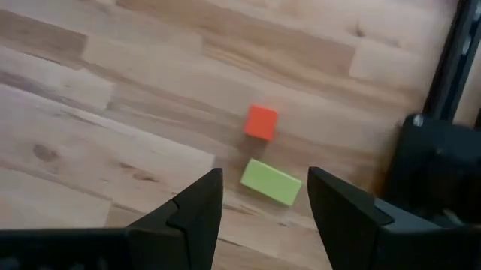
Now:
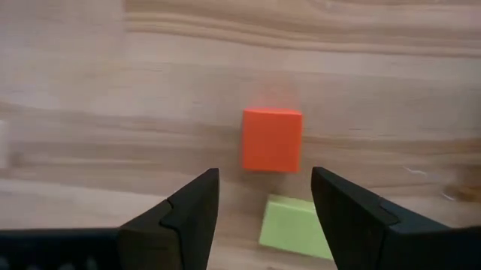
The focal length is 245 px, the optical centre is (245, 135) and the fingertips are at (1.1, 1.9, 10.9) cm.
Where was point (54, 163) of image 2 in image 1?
[132, 113]
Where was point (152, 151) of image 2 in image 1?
[195, 120]
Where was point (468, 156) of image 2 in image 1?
[362, 160]
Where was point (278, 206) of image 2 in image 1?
[257, 162]
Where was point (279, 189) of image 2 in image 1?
[259, 155]
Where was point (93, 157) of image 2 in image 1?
[158, 115]
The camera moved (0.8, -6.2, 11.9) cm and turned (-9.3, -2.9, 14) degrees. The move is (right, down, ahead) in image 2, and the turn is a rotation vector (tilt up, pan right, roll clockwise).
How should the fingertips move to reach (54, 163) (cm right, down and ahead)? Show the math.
Same point in image 1: (132, 113)
Lens distortion: small
Without the rotation = (132, 113) rotated by (9.3, 2.9, -14) degrees = (138, 100)
Parallax in x = 138 - 54 = 84 px
Pixels from centre = 138 - 245 = -107 px
Depth = (focal length × move right - pixels from centre × move ahead) / parallax = (245 × 0.8 - (-107) × 11.9) / 84 = (196 - (-1273.3)) / 84 = 1469.3 / 84 = 17.5 cm
Right of the camera ≈ -13.9 cm
Down from the camera ≈ 2.0 cm
From the fingertips = (right, down, depth) - fingertips = (-13.9, 2.0, 17.5) - (1.1, 1.9, 10.9) = (-15.0, 0.1, 6.6) cm
Would closing now pinch that exact spot? no
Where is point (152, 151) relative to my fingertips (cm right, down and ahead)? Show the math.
Same point in image 1: (195, 120)
Lens distortion: small
Without the rotation = (195, 120) rotated by (9.3, 2.9, -14) degrees = (200, 91)
Parallax in y = 91 - 151 = -60 px
Pixels from centre = 91 - 135 = -44 px
Depth = (focal length × move down - pixels from centre × move ahead) / parallax = (245 × (-6.2) - (-44) × 11.9) / (-60) = (-1519 - (-523.6)) / (-60) = -995.4 / (-60) = 16.6 cm
Right of the camera = (x - centre x) × depth / focal length = (152 - 245) × 16.6 / 245 = -6.3 cm
Down from the camera = (y - centre y) × depth / focal length = (151 - 135) × 16.6 / 245 = 1.1 cm
From the fingertips = (right, down, depth) - fingertips = (-6.3, 1.1, 16.6) - (1.1, 1.9, 10.9) = (-7.4, -0.8, 5.7) cm
Would closing now pinch that exact spot? no
